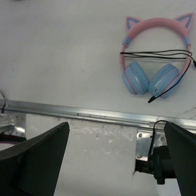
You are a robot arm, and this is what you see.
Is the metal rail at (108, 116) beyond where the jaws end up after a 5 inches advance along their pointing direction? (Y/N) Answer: Y
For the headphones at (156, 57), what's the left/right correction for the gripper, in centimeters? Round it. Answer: right: 11
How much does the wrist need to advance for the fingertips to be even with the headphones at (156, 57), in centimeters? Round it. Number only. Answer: 29
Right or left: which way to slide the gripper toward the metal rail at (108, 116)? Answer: left
